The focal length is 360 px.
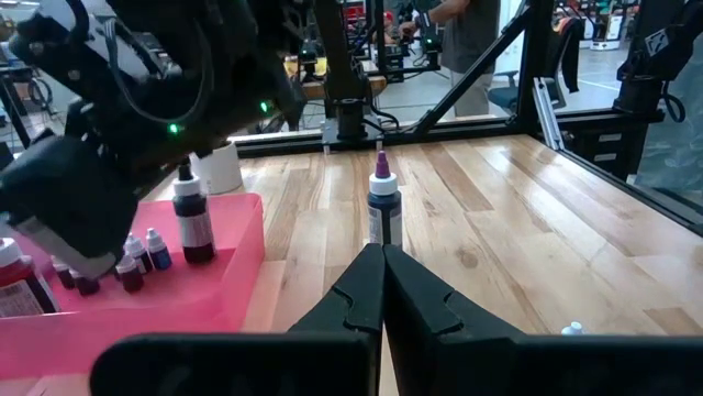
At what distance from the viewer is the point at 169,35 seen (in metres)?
0.190

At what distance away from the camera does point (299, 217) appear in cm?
50.9

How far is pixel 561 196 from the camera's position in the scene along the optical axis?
0.506 meters

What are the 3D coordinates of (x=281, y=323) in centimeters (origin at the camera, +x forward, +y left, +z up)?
(32.4, 6.6, -11.2)

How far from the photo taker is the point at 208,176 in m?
0.591

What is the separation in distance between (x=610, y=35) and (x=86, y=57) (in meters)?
4.323

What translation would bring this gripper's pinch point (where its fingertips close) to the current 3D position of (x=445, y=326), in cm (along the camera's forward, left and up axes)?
(-5.0, -0.5, -0.2)

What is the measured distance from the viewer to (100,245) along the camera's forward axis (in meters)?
0.200

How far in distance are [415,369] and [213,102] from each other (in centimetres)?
22.2

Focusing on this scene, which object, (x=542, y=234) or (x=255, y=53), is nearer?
(x=255, y=53)

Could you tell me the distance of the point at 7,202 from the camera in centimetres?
17.5

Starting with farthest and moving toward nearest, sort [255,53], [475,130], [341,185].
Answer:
1. [475,130]
2. [341,185]
3. [255,53]

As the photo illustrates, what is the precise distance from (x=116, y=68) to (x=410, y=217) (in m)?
0.363

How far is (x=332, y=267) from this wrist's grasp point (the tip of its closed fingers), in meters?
0.294

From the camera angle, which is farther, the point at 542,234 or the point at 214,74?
the point at 542,234

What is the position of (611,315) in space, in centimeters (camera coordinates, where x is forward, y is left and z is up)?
(30.2, -22.1, -9.7)

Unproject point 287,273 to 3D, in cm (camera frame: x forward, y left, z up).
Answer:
(39.2, 7.4, -7.9)

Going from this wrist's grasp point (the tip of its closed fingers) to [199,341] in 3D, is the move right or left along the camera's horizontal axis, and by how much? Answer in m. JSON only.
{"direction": "left", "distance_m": 0.025}

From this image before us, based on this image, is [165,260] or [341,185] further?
[341,185]

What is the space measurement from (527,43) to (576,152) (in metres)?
0.271

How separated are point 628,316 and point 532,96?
55.9 cm

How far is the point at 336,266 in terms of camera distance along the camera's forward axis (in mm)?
398

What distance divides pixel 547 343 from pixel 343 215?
472mm

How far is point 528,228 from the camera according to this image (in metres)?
0.435

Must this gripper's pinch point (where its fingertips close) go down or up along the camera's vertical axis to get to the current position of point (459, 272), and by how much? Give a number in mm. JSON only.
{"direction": "down", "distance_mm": 55}

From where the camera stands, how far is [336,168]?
2.207ft

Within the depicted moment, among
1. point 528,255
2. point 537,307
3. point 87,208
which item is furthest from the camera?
point 528,255
